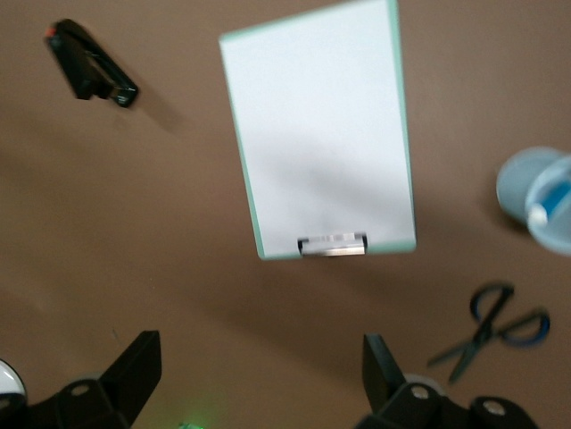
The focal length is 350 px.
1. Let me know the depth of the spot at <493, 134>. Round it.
Roughly 40 centimeters.
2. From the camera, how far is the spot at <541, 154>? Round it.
Roughly 39 centimeters.
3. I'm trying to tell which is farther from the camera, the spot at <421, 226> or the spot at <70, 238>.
The spot at <70, 238>.
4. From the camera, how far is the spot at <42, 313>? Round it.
Roughly 66 centimeters.
